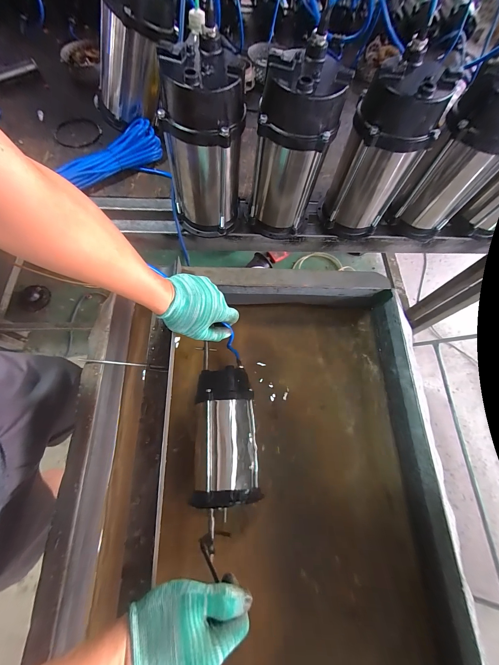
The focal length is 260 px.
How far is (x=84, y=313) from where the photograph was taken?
4.232ft

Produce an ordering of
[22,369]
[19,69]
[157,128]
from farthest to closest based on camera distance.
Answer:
[19,69] → [157,128] → [22,369]

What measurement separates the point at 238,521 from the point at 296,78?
71.9 centimetres

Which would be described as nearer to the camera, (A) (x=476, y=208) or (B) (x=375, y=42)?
(A) (x=476, y=208)

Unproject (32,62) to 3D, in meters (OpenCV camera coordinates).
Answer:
(-0.584, -0.726, 0.696)

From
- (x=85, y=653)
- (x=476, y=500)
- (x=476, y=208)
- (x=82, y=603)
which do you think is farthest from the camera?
(x=476, y=500)

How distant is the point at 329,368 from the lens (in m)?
0.636

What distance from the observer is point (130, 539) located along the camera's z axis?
35.4 cm

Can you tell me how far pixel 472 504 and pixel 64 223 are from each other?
155.5 cm

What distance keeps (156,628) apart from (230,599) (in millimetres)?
73

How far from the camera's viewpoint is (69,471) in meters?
0.381

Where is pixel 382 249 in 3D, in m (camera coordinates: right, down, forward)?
(0.310, -0.194, 0.605)

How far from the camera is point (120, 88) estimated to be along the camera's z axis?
538 mm

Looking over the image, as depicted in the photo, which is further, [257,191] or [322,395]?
[322,395]

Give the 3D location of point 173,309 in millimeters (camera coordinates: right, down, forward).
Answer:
(-116, -36, 392)

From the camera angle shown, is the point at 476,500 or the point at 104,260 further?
the point at 476,500

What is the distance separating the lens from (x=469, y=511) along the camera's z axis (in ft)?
3.410

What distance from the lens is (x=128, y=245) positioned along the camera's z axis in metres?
0.308

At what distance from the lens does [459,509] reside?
1.051 metres

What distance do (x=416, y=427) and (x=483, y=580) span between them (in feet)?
3.418

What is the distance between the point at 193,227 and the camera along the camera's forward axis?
530 millimetres

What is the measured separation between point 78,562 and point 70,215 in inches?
18.21

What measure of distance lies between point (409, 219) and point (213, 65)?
471 mm
